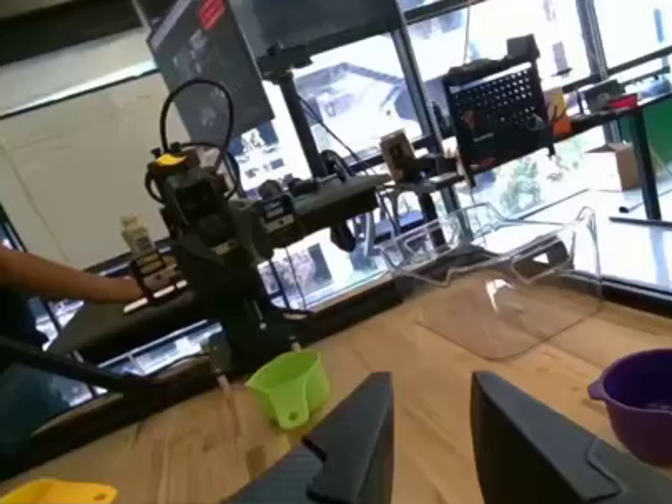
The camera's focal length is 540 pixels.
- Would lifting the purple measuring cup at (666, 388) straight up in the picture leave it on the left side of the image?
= no
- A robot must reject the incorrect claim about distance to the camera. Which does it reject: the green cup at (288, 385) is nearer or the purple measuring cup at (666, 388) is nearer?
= the green cup is nearer
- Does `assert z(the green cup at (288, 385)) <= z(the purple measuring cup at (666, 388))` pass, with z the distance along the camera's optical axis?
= no
